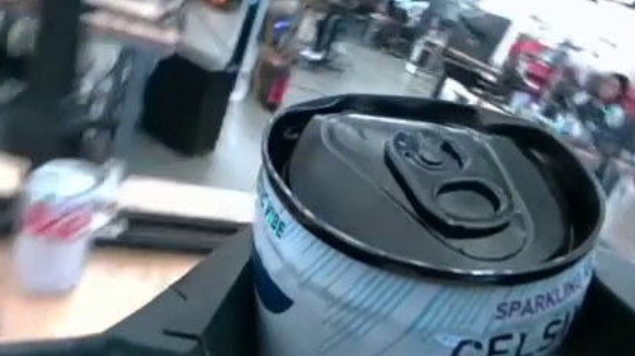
the Diet Coke can seen at (68, 195) z-depth - 18 in.
the Diet Coke can seen at (68, 195) max extent - 5 in.
